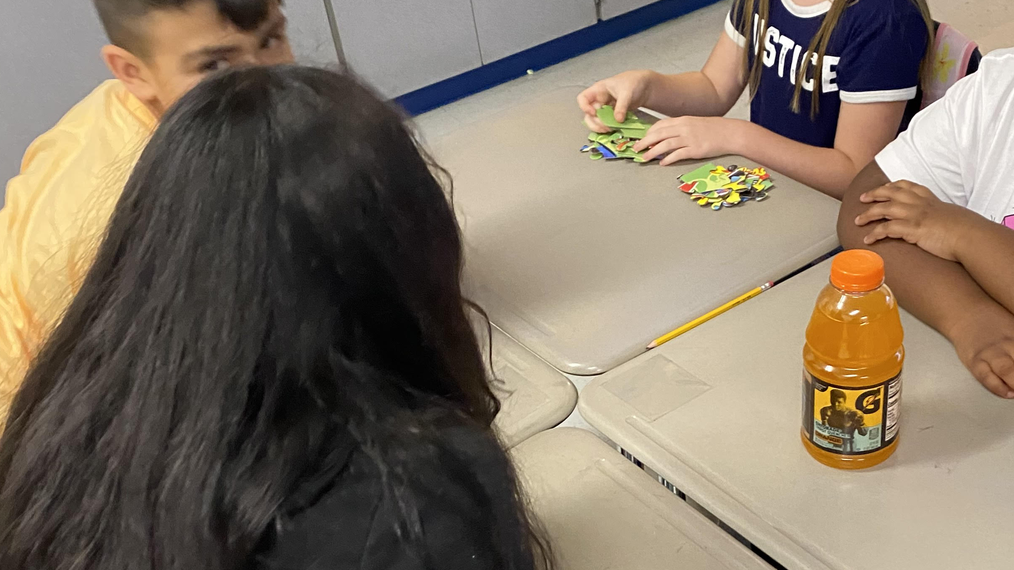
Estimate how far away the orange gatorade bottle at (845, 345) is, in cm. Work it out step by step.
Endpoints: (855, 249), (851, 468)
True span ~ 23.0 cm
Span in pixels = sqrt((855 - 851)**2 + (468 - 249)**2) = 219 px
Focal length ~ 1160 px
Depth = focal length * true span / span in pixels = 1160 * 23.0 / 219 = 121.8 cm
